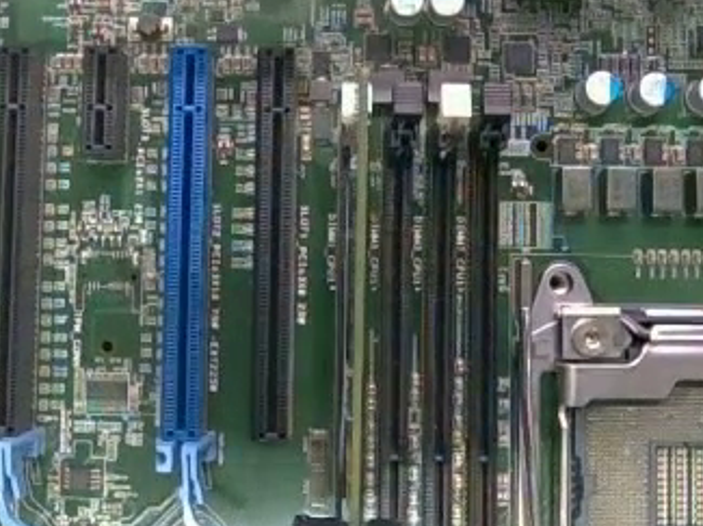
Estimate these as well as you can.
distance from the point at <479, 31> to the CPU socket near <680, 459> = 11 cm.
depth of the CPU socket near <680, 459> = 20 cm.
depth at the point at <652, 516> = 20 cm.
